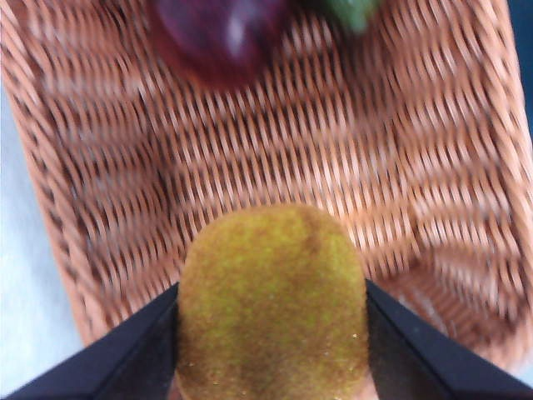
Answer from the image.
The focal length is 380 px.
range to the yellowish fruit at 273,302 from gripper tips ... 2.8 centimetres
